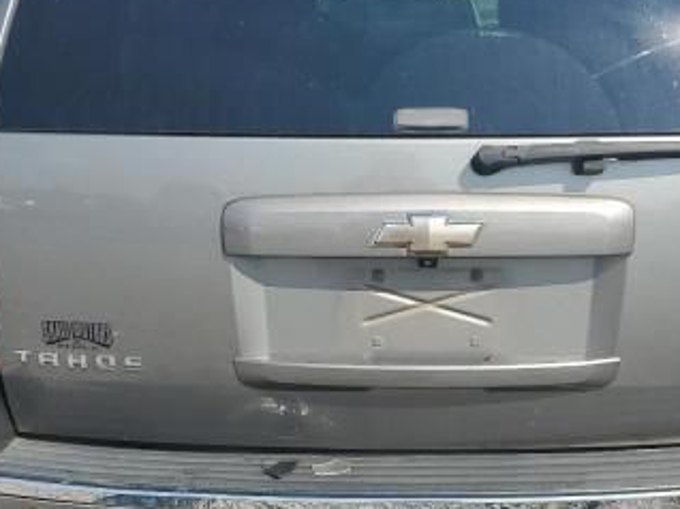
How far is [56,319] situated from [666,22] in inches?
59.8

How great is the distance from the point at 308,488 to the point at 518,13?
1.16 meters

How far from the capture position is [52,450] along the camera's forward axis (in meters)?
2.47

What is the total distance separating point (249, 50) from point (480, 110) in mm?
536

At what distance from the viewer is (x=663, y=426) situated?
7.77 ft

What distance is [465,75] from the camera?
2.30 metres

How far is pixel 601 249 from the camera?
2213 millimetres

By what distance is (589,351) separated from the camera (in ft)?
7.51

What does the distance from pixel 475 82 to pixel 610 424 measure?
833 millimetres

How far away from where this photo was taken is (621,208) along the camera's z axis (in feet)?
7.26

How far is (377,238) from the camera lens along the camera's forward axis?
2206mm

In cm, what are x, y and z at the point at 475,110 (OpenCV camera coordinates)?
(30, -31, 227)

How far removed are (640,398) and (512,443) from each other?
31 cm

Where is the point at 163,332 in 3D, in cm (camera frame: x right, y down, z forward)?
(-39, 17, 234)

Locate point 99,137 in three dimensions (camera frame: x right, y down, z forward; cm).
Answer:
(-53, -26, 233)

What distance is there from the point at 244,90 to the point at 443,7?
503 mm

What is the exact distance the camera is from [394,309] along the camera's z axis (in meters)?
2.27

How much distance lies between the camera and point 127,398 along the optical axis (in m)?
2.42
